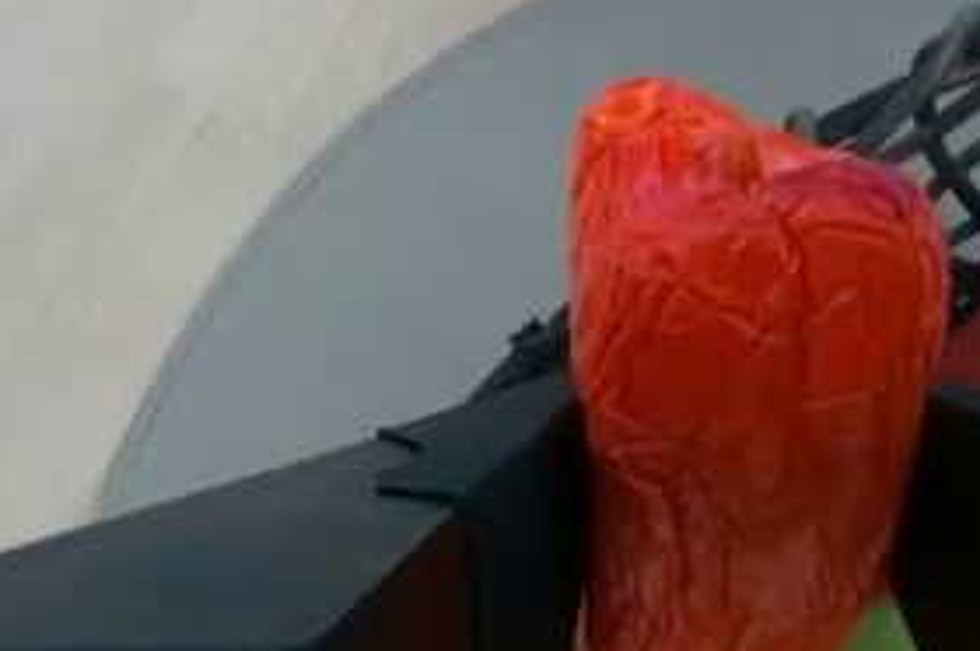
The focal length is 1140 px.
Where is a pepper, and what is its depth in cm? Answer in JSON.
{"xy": [757, 243], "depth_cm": 8.2}
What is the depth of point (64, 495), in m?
0.224
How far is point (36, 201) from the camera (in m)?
0.237
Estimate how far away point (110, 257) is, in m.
0.236
